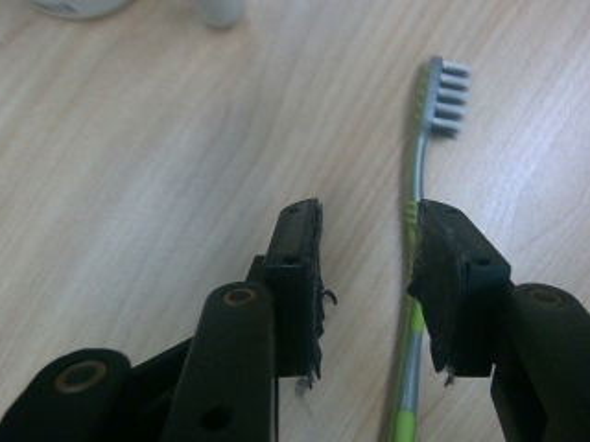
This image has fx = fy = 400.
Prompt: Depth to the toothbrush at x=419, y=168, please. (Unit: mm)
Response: 151

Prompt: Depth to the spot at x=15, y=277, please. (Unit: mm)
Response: 179

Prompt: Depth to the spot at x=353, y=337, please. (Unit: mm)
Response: 161

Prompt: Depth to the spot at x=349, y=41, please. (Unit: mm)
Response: 158

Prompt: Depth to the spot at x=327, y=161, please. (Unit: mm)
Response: 161

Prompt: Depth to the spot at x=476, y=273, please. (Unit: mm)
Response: 72

